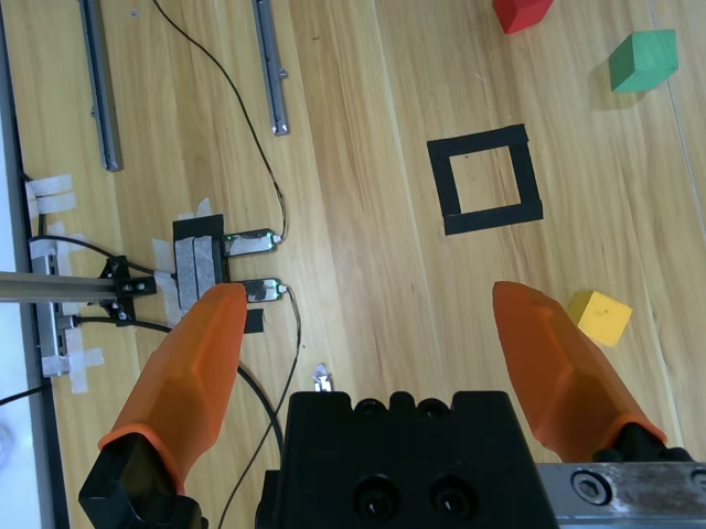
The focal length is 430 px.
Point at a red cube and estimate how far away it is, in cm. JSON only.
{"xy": [519, 15], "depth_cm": 42.7}
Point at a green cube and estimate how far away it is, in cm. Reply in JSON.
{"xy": [643, 61], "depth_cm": 40.4}
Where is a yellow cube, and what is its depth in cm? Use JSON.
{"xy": [601, 316], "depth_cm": 39.7}
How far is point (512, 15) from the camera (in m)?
0.43
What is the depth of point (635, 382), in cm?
42.9
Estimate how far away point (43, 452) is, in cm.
46.1
